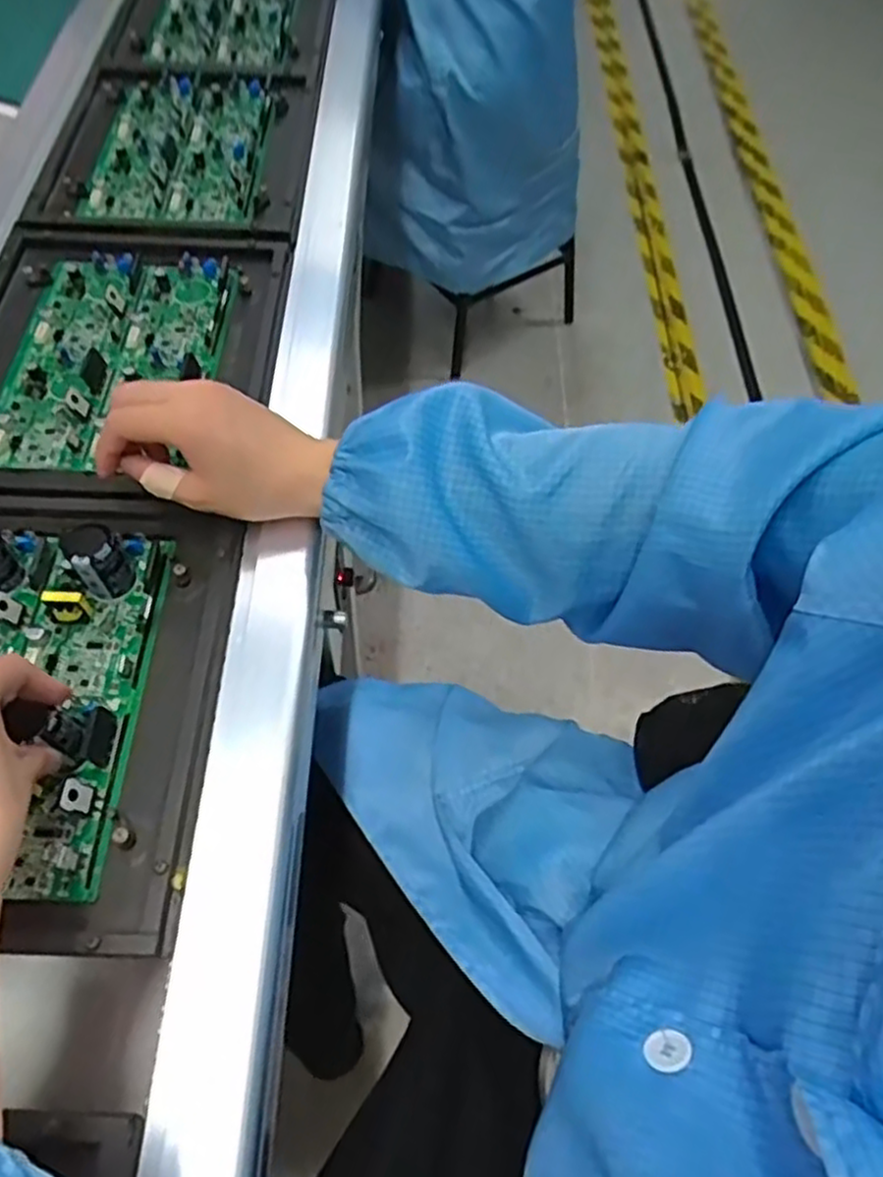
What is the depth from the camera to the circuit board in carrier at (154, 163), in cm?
67.8
